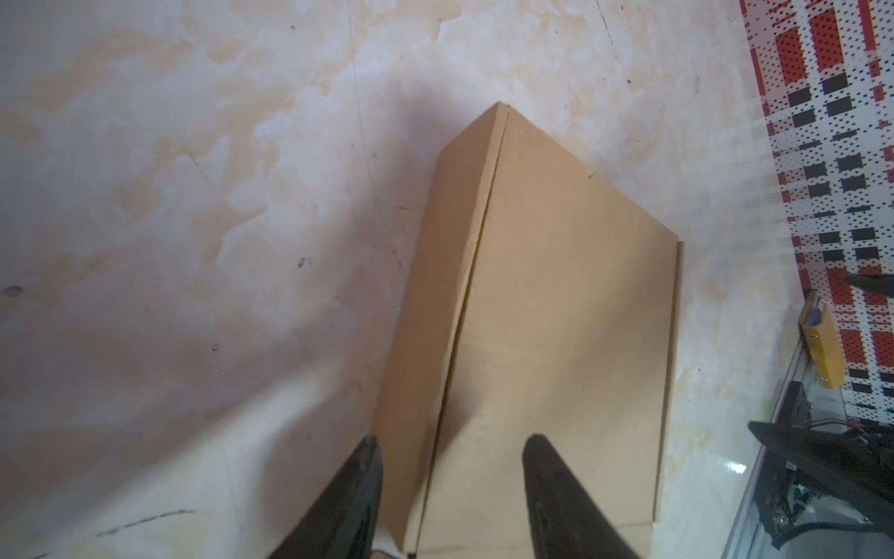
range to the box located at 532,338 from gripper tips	5.3 cm.
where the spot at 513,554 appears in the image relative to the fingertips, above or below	Below.
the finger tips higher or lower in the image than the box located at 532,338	Lower.
